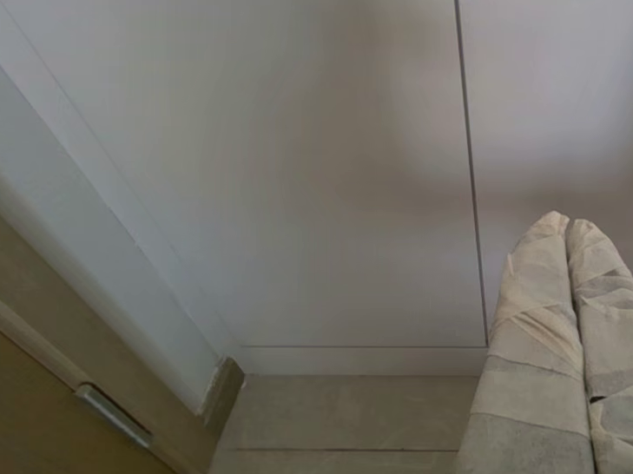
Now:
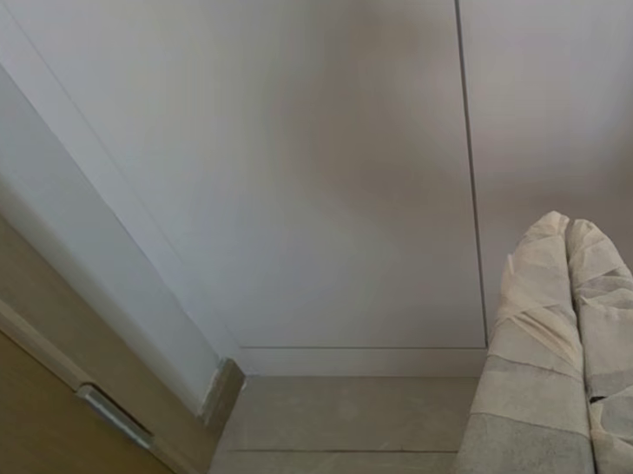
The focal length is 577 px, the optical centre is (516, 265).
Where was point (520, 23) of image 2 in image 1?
[520, 21]
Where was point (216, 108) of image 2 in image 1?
[215, 108]
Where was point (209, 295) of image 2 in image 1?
[209, 294]
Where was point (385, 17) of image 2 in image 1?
[385, 16]
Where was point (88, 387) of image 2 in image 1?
[86, 387]
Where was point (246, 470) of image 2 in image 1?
[246, 470]
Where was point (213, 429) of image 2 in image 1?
[212, 428]
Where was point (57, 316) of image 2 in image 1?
[56, 316]
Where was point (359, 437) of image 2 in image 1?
[358, 436]
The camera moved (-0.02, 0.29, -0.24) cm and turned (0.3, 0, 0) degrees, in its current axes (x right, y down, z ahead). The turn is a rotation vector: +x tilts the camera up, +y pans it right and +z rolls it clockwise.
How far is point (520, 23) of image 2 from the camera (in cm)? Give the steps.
In image 1: (520, 21)
Lens distortion: small
Without the rotation = (520, 21) rotated by (-0.3, 0, 0) degrees = (520, 25)
Disparity in y = 25 - 23 = 2 px, too small to triangulate
Depth by eye ≈ 58.6 cm
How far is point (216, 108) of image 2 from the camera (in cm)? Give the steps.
In image 1: (215, 108)
Lens distortion: small
Without the rotation = (215, 108) rotated by (-0.3, 0, 0) degrees = (215, 111)
Disparity in y = 111 - 108 = 3 px, too small to triangulate
Depth by eye ≈ 65.7 cm
